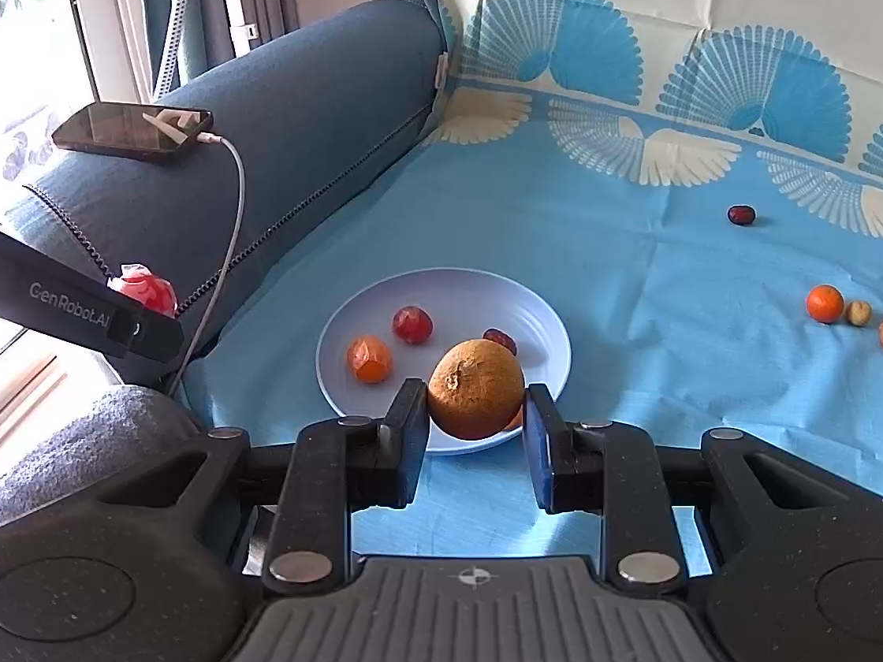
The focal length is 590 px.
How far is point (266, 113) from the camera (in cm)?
55.4
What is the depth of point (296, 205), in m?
0.584
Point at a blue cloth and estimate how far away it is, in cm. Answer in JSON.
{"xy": [869, 418], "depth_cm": 39.9}
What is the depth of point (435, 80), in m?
0.819
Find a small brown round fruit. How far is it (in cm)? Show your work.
Pixel: (475, 385)
Opposite edges: (449, 434), (503, 346)
Apparent size = √((503 − 449)² + (434 − 346)²) = 103 px
Real size ≈ 2.4 cm
Distance from the camera = focal length × real size ÷ apparent size = 590 × 2.4 ÷ 103 = 13.7 cm
